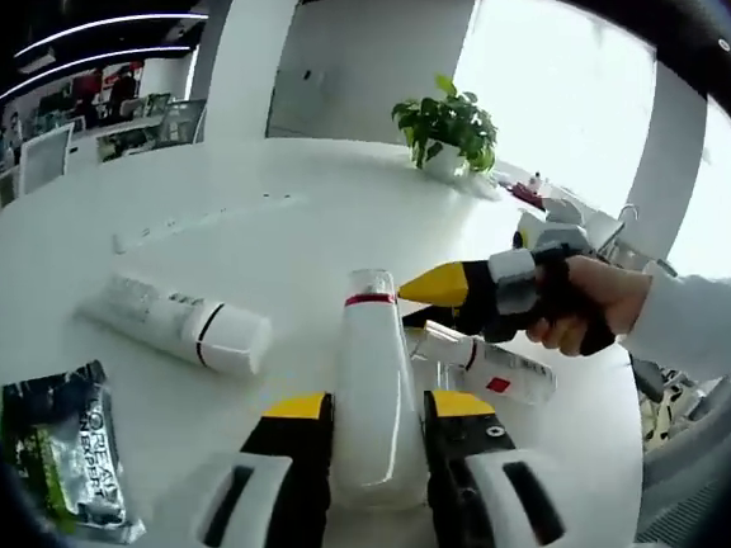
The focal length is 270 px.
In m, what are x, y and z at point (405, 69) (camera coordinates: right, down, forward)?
(0.359, -1.963, 1.993)

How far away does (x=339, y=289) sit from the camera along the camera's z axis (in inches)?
9.57

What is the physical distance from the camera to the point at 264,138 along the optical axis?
0.846 m

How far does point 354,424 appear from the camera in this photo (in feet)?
0.281

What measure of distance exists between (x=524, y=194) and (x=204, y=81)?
109.27 inches

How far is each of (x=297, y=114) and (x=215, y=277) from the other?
131.47 inches

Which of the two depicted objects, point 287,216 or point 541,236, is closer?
point 541,236

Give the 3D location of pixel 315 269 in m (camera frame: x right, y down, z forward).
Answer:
(-0.049, -0.004, 0.260)

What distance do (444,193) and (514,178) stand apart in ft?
5.514

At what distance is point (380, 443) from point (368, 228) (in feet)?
1.021

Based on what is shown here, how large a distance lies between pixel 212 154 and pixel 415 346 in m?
0.683

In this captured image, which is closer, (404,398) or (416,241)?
(404,398)

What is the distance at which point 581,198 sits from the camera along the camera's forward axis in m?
1.588

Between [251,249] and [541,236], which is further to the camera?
[251,249]

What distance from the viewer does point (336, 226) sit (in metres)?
0.349

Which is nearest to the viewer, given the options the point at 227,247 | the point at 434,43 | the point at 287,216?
the point at 227,247

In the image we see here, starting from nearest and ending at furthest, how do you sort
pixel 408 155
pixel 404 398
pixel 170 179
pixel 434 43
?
pixel 404 398 < pixel 170 179 < pixel 408 155 < pixel 434 43

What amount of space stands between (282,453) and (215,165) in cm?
59.7

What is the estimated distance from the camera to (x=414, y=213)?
466 millimetres

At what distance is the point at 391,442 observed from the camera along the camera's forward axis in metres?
0.079

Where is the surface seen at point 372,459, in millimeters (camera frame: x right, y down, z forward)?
(2, 62, 74)

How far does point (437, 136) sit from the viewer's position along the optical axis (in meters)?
0.737

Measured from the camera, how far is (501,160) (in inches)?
75.50
